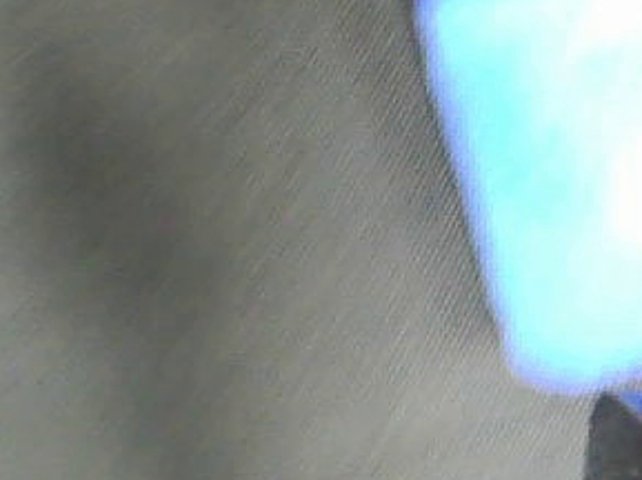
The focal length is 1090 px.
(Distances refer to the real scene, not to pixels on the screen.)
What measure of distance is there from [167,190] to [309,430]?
0.266 ft

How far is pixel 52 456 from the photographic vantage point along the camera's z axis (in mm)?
309

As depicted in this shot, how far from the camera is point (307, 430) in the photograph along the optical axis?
0.320 meters

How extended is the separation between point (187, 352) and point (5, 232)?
0.201 feet

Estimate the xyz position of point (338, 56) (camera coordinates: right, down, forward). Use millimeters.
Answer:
(5, -52, 307)

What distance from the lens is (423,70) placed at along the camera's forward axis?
31.2 centimetres

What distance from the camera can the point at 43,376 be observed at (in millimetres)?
305

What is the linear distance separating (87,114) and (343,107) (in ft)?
0.235

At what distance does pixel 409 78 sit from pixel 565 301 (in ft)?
0.245

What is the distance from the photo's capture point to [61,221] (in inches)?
11.81

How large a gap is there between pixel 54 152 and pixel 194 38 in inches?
1.96

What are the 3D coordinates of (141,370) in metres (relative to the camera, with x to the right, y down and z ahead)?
(-0.051, 0.037, 0.310)

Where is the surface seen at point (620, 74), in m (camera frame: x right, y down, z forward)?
(0.074, -0.041, 0.277)

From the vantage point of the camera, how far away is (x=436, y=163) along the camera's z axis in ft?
1.037

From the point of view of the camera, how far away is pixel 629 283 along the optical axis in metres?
0.286

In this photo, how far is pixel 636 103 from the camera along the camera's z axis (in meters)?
0.279

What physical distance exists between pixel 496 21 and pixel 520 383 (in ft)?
0.364

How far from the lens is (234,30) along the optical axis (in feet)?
0.987
